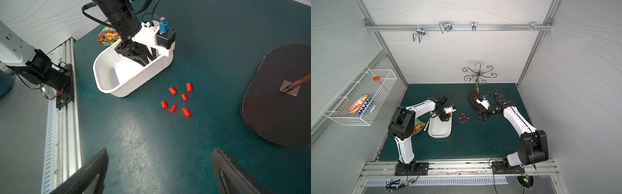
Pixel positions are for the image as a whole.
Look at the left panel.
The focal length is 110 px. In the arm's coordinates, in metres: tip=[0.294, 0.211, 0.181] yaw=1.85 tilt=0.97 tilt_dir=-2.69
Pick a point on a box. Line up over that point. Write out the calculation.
Box: at (118, 78)
Going straight down, the gripper lands at: (177, 156)
Offset right in the image ~ -0.194 m
Offset up in the image ~ 0.231 m
Image right, in the arm's axes = (cos(yaw), sin(yaw)) = (cos(1.85), sin(1.85)) = (-0.276, 0.961)
Image up, in the arm's axes = (-sin(yaw), cos(yaw)) = (-0.961, -0.276)
Move = offset right * image right + offset up * image up = -0.194 * (-0.276, 0.961) + 0.231 * (-0.961, -0.276) = (-0.168, -0.250) m
Goal = tip + move = (0.294, 0.211) + (-0.168, -0.250) = (0.126, -0.039) m
Length of the move = sqrt((-0.168)**2 + (-0.250)**2) = 0.301 m
Lined up before the move (within 0.02 m)? 0.301 >= 0.02, so no
